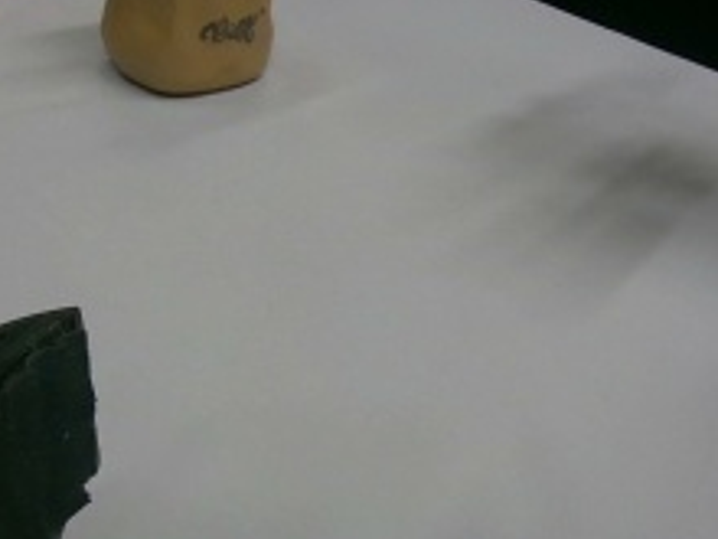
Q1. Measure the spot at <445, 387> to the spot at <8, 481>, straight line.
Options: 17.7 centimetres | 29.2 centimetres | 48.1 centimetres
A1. 17.7 centimetres

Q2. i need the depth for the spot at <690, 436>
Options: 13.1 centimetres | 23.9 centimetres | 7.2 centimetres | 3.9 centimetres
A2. 23.9 centimetres

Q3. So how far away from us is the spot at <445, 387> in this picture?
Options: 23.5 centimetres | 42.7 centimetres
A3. 23.5 centimetres

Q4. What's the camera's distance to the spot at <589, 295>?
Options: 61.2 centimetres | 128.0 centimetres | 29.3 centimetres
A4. 29.3 centimetres

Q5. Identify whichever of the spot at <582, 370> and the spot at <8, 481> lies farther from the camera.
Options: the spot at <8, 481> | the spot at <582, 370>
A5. the spot at <582, 370>

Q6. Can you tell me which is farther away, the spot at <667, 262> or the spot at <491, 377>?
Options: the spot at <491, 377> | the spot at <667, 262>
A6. the spot at <667, 262>

